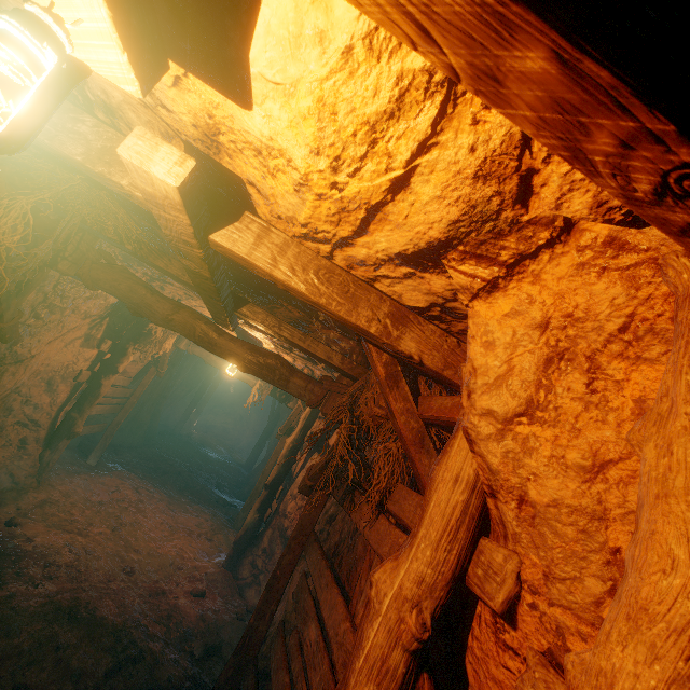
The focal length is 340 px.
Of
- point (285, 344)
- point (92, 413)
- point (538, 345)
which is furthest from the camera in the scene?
point (92, 413)

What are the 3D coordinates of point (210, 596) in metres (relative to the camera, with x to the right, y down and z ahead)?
(-2.36, 4.44, 6.08)

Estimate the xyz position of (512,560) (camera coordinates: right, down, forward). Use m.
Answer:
(0.73, 0.94, 1.51)

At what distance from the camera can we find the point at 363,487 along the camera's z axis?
337cm

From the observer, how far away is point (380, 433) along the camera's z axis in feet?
10.3

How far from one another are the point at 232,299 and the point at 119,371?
5049mm

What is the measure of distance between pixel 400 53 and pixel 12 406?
779 centimetres

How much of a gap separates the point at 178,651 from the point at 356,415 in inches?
175

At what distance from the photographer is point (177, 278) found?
152 inches

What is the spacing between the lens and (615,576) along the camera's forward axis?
125 cm

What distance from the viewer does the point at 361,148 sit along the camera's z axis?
4.50 feet

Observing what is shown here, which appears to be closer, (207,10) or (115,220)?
(207,10)

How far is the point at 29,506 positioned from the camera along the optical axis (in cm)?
601

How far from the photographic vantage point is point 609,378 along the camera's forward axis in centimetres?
140

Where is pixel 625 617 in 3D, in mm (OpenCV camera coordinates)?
(695, 673, 854)

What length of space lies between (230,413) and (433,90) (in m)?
23.9

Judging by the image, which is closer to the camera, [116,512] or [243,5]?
[243,5]

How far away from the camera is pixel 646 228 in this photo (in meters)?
1.22

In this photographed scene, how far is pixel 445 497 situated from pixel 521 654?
2.12 ft

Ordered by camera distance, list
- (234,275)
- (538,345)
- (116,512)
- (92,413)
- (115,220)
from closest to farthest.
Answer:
1. (538,345)
2. (115,220)
3. (234,275)
4. (116,512)
5. (92,413)

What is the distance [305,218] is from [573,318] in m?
1.38

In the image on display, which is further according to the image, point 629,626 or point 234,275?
point 234,275

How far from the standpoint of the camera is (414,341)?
7.38 ft
